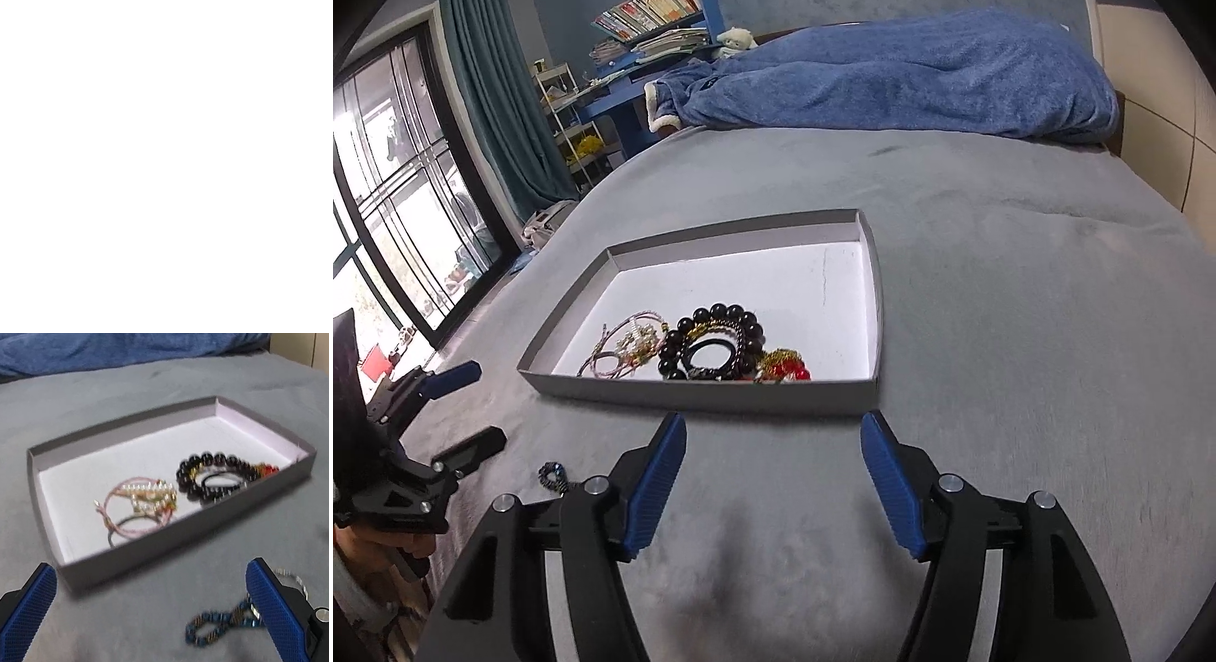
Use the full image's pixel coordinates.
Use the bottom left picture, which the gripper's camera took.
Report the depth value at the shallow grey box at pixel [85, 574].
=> 16.5 cm
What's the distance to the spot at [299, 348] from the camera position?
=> 131.9 cm
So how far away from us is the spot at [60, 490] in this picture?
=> 26.5 cm
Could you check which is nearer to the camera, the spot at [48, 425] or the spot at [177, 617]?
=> the spot at [177, 617]
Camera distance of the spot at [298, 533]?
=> 21.4 cm
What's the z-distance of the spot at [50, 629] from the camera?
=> 15.0 cm
